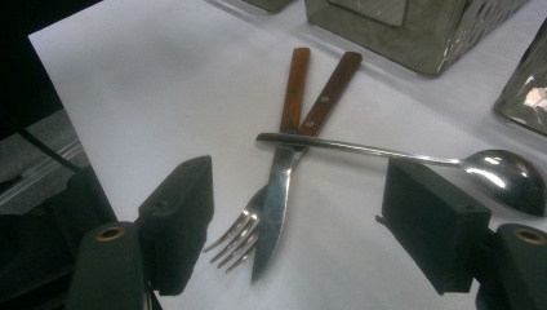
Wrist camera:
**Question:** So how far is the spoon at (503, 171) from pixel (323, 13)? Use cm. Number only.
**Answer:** 20.1

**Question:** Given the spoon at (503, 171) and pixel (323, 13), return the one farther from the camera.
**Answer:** pixel (323, 13)

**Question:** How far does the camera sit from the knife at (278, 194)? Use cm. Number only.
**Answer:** 17.9

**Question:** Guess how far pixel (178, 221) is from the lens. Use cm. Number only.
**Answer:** 6.9

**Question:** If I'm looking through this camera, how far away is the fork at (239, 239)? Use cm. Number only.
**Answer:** 17.3

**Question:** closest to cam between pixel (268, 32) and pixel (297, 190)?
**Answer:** pixel (297, 190)

